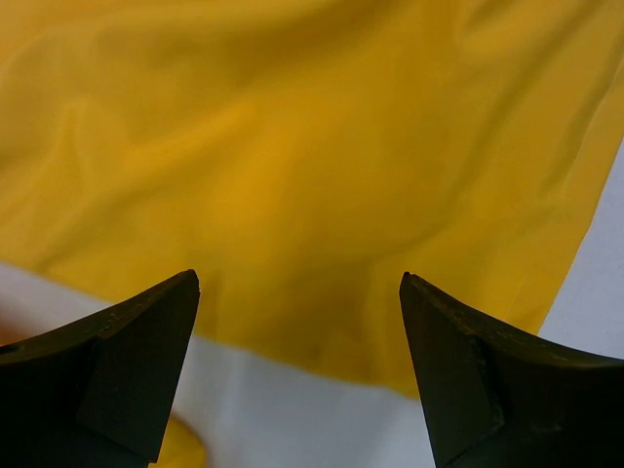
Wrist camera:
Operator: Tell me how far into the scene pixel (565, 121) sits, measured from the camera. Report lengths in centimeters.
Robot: 15.9 centimeters.
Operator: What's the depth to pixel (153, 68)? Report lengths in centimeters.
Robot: 17.0 centimeters.
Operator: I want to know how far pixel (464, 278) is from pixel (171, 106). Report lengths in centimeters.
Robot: 15.7 centimeters.
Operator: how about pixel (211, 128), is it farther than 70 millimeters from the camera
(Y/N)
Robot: Y.
